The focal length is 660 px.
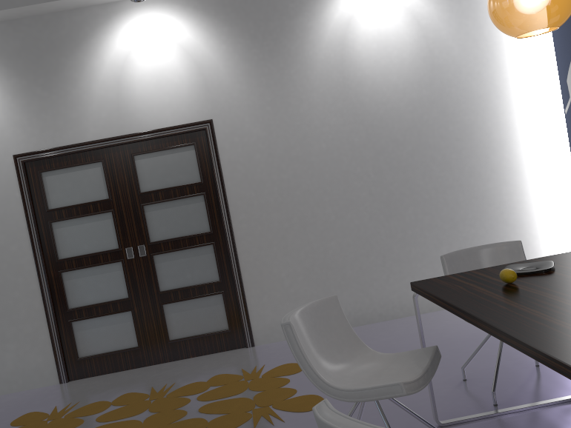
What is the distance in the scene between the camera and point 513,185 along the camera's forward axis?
6026 mm

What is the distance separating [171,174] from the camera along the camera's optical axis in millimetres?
5789

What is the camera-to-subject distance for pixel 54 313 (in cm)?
571

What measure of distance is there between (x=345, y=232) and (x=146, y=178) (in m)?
1.84

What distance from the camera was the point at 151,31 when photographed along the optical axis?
5.69 m

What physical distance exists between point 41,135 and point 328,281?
2836mm

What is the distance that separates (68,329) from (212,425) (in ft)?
7.36

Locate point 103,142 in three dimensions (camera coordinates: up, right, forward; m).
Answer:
(0.62, -1.59, 5.68)

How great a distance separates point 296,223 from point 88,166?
6.24ft

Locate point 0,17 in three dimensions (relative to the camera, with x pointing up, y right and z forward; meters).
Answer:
(1.66, -2.40, 5.45)

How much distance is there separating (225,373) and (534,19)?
353 cm

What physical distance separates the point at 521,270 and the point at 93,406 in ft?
10.8

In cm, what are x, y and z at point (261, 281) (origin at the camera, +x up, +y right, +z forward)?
(-60, -22, 586)

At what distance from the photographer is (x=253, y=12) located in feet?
18.9

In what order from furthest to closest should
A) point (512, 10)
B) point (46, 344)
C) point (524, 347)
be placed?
1. point (46, 344)
2. point (512, 10)
3. point (524, 347)

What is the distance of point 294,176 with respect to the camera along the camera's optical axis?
5.85 meters

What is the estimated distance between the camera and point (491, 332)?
2440 mm

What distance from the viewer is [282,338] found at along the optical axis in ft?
19.4

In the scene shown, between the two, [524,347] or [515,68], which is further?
[515,68]

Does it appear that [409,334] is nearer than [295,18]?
Yes

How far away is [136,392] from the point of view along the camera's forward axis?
5.09m

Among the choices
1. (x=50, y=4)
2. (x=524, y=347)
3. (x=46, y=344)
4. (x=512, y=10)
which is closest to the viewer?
(x=524, y=347)

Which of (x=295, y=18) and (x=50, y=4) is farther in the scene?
(x=295, y=18)
